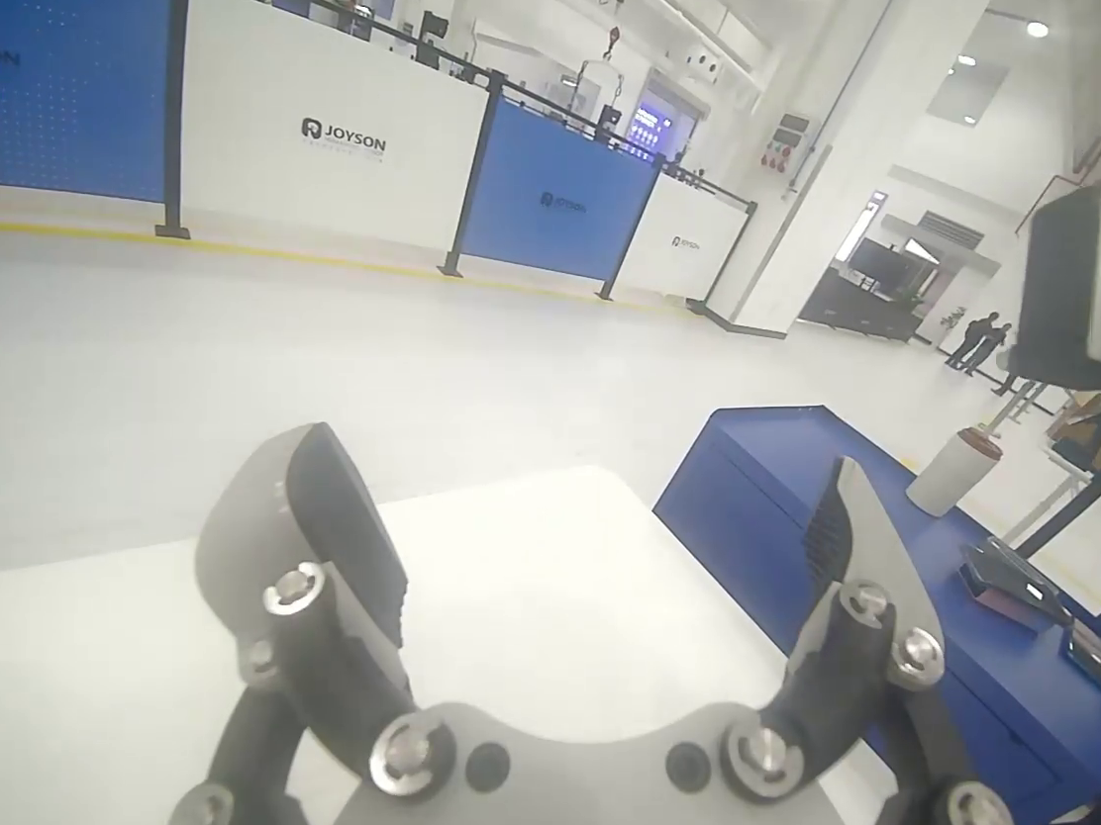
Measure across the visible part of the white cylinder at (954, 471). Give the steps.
Physical span ≈ 7.7 cm
Edges: (937, 454), (971, 488)
Apparent span = √((971 - 937)² + (488 - 454)²) = 48 px
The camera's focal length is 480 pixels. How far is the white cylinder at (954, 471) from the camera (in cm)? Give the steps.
Distance = focal length × physical span / apparent span = 480 × 7.7 / 48 = 77.0 cm
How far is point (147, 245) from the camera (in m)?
2.023
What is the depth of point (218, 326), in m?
1.786
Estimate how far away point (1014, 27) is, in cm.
406.0
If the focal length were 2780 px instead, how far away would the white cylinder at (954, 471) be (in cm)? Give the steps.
Distance = focal length × physical span / apparent span = 2780 × 7.7 / 48 = 446.0 cm
